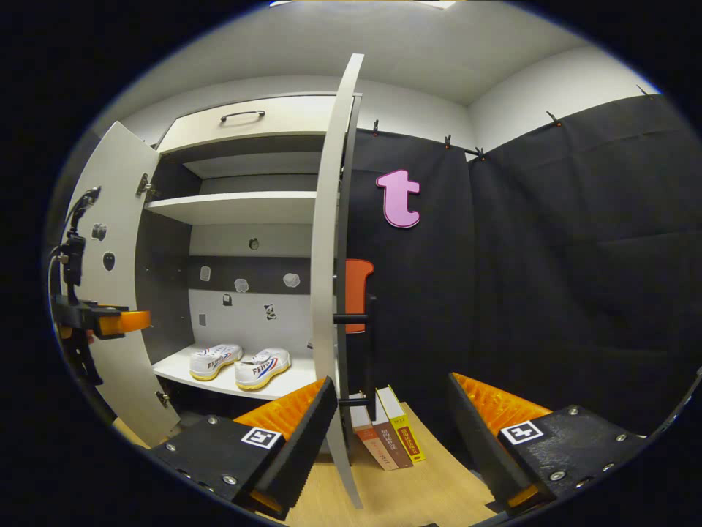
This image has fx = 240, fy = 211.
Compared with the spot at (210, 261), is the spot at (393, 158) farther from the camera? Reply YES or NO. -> YES
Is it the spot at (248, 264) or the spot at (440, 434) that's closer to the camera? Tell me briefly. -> Pretty sure it's the spot at (248, 264).
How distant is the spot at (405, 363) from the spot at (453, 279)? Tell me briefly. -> roughly 53.1 centimeters
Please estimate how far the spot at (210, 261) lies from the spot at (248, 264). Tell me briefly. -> My estimate is 14.2 centimeters.
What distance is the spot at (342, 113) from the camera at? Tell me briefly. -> Close to 17.2 centimeters.
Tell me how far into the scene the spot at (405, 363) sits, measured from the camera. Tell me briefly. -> Approximately 100.5 centimeters.
